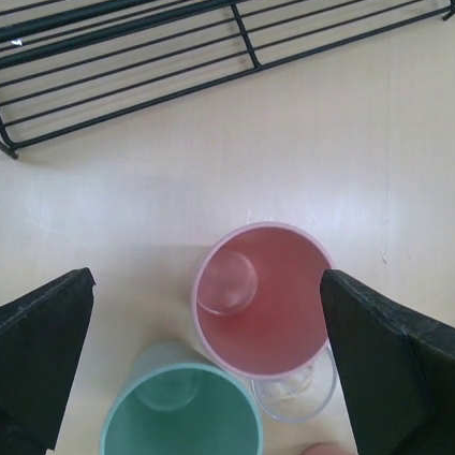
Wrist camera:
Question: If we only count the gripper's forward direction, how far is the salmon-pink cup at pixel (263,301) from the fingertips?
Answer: Approximately 3.4 inches

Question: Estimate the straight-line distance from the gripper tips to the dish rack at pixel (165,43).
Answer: Approximately 10.6 inches

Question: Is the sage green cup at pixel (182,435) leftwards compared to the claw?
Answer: Yes

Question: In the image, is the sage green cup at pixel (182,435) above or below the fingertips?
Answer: Below

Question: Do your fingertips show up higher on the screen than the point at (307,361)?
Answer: Yes

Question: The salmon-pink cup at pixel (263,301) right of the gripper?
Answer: Yes

